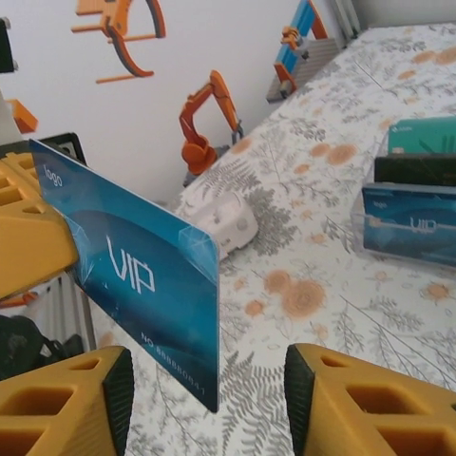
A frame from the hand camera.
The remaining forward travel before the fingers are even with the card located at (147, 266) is 0.01 m.
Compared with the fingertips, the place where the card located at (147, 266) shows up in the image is higher.
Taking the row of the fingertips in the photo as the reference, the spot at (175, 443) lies below it.
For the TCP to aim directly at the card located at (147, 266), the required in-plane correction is 0.02 m to the left and 0.02 m up.
